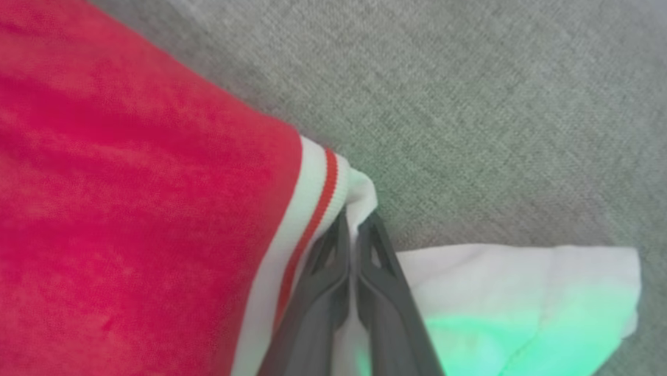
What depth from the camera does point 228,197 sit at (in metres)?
0.089

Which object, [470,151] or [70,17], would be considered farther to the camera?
[470,151]

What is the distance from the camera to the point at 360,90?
10.4 cm

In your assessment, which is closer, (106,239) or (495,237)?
(106,239)

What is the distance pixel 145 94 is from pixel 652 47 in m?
0.165

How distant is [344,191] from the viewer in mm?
91

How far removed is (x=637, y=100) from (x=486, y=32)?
0.201 ft

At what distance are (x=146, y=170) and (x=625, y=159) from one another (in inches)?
5.81

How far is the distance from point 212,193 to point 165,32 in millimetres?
47

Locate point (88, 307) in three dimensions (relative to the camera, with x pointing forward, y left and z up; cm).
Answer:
(8.8, 5.6, -2.7)

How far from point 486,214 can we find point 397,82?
0.049 metres

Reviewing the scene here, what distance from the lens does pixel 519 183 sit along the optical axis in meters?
0.114

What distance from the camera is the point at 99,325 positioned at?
0.088 metres

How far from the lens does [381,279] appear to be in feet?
0.250

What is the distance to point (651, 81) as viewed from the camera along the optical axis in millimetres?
120

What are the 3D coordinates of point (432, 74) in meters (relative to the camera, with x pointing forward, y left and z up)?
(0.108, -0.030, 0.035)

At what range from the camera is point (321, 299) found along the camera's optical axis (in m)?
0.071

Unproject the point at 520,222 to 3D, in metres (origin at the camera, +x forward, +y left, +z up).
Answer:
(0.114, -0.059, -0.011)

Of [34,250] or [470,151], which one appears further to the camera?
[470,151]

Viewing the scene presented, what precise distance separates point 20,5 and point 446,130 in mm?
113

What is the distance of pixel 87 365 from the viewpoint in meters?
0.086
